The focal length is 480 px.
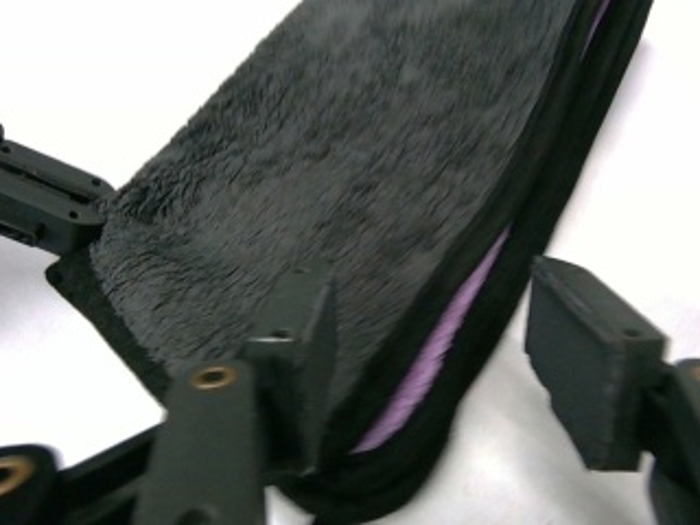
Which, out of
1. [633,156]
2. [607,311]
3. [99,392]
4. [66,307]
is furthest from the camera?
[66,307]

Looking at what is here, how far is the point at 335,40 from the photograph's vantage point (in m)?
0.218

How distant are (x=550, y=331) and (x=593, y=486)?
0.158 feet

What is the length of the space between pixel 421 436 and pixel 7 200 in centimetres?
14.9

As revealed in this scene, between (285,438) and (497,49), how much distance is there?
168 millimetres

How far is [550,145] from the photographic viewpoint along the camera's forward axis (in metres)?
0.156

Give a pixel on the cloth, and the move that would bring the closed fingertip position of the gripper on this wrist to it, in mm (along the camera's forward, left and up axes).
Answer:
(333,165), offset (75, 25, 44)

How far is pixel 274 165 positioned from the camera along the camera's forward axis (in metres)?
0.195

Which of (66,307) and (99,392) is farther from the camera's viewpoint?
(66,307)

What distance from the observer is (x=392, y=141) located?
18.2 centimetres

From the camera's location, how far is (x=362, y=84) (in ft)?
0.658

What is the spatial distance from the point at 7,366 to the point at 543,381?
0.196 meters

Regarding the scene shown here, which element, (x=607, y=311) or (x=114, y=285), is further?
(x=114, y=285)

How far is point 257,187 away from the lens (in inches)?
7.54

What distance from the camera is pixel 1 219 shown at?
6.40 inches

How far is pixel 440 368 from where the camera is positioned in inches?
4.62

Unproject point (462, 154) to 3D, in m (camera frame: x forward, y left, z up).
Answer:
(0.168, -0.041, 0.039)

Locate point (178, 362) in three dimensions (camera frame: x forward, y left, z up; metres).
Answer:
(0.153, 0.053, -0.031)
